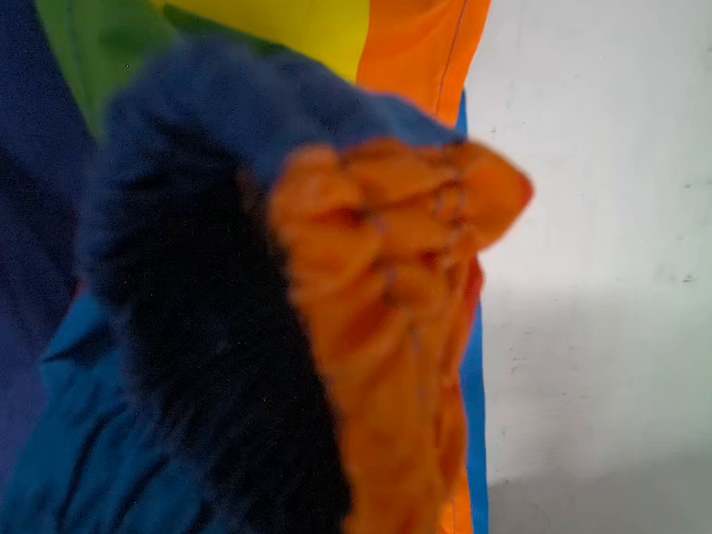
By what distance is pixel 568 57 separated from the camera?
0.679 ft

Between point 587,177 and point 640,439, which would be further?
point 640,439

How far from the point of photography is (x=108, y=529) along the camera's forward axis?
8.0 centimetres

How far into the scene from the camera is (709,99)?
0.790ft

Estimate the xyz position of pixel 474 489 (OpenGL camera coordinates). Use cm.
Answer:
(6.7, -12.0, -22.1)

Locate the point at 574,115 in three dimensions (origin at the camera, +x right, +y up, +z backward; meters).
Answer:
(0.113, 0.073, -0.213)

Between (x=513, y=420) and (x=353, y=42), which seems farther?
(x=513, y=420)

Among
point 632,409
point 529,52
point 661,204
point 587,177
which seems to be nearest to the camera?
point 529,52

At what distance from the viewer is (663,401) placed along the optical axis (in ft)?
0.887

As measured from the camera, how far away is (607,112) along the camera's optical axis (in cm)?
21.9

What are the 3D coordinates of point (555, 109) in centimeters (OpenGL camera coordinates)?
(10.2, 7.5, -20.9)

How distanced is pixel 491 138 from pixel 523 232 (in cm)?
5.0

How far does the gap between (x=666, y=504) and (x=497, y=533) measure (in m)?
0.147

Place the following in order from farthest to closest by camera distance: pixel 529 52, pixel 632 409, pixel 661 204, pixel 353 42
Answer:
pixel 632 409 → pixel 661 204 → pixel 529 52 → pixel 353 42

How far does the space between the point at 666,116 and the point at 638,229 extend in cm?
6.0

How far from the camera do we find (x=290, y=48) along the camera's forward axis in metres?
0.143

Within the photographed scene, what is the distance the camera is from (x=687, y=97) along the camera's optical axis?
0.235 meters

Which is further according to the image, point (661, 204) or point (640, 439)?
point (640, 439)

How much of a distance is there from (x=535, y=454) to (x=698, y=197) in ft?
0.583

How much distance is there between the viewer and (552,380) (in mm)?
237

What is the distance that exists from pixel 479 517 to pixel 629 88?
0.237 meters

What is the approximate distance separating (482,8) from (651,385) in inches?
9.71

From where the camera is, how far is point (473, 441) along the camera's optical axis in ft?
0.723
